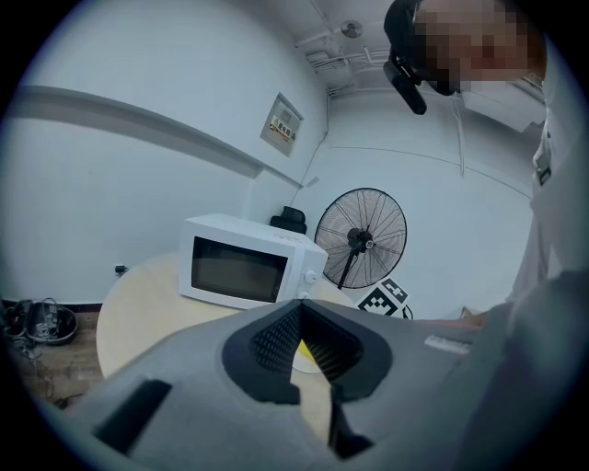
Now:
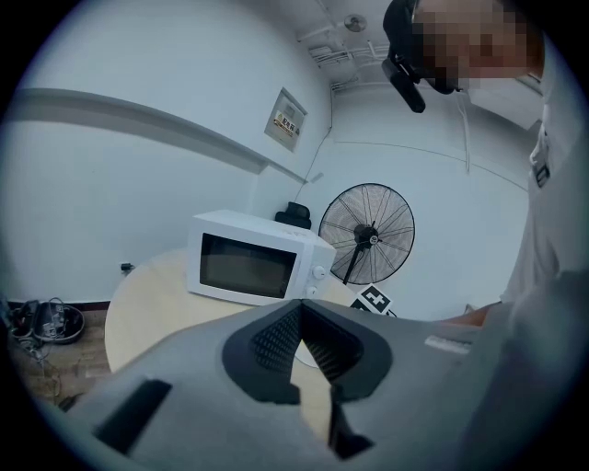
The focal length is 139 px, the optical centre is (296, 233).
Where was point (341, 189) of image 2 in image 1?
[337, 193]
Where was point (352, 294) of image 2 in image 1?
[346, 298]
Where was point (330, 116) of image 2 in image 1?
[326, 121]
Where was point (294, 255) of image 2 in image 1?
[285, 259]
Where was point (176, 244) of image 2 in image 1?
[170, 247]
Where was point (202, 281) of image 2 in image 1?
[193, 285]
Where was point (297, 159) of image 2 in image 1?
[293, 164]
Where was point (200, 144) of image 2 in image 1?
[196, 148]
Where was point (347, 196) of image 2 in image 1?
[343, 201]
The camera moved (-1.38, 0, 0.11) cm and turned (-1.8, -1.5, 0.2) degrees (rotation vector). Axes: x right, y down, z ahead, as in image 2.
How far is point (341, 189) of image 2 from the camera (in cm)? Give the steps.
Match in image 1: (337, 193)
Lens distortion: small
Corrected for the turn = (337, 193) rotated by (1.8, 1.5, -0.2) degrees = (341, 188)
Shift in y = 188 - 189 = -1 px, too small to triangulate
Estimated depth ≈ 157.5 cm
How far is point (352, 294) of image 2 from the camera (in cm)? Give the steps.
Match in image 1: (346, 298)
Lens distortion: small
Corrected for the turn = (346, 298) rotated by (1.8, 1.5, -0.2) degrees = (350, 293)
Shift in x = 350 - 352 = -2 px, too small to triangulate
Estimated depth ≈ 68.2 cm
